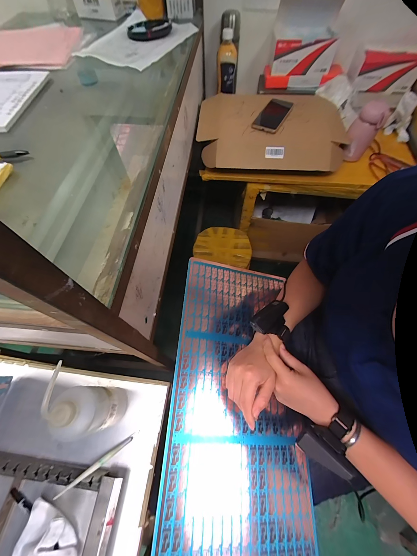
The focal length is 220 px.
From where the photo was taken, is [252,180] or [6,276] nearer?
[6,276]

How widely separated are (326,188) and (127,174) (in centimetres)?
111.6

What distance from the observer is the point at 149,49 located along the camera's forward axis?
1.823 ft

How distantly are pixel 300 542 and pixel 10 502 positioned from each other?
0.484 metres

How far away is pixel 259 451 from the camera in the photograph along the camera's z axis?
1.165 feet

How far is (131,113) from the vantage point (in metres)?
0.978

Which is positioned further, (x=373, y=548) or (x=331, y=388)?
(x=373, y=548)

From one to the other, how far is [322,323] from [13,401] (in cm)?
65.3

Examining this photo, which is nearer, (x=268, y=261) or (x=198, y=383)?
(x=198, y=383)

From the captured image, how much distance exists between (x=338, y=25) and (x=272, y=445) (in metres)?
1.192

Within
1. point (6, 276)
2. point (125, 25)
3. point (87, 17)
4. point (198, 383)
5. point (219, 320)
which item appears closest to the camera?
point (6, 276)

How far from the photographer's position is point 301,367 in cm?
36.4

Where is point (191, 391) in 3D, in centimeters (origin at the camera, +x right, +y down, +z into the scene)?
(-2.8, 19.2, 36.4)

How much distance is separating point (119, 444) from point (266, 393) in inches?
12.01

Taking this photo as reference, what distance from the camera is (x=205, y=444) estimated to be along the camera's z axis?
13.30 inches

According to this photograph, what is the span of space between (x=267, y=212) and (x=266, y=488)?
1.007 metres

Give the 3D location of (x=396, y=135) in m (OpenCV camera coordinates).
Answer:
(0.633, -0.480, 0.726)

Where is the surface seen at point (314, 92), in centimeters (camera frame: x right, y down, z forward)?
(35.3, -61.8, 71.8)

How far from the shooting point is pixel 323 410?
1.077 ft

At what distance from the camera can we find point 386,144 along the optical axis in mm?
727

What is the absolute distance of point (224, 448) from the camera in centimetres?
34.3

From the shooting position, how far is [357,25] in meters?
0.724

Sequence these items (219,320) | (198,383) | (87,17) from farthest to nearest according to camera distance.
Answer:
(87,17) → (219,320) → (198,383)
